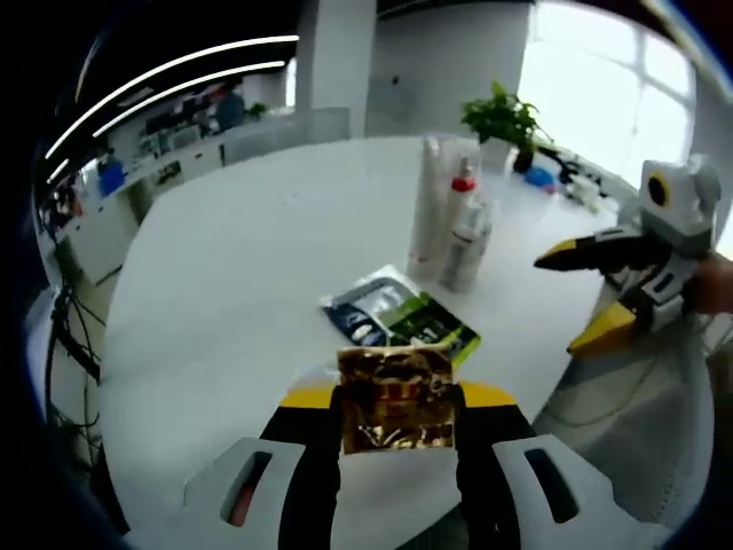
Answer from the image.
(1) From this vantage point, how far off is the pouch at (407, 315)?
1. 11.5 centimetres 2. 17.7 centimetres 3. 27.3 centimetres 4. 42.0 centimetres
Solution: 3
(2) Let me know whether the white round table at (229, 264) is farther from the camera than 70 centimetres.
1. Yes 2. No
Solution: 2
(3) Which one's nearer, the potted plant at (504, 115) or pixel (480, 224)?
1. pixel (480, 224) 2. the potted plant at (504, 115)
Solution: 1
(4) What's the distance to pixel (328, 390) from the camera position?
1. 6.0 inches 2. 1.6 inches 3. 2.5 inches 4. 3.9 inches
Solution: 4
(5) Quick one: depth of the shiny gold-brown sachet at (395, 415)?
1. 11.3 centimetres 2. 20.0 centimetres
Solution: 1
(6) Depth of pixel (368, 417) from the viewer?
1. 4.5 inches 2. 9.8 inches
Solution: 1
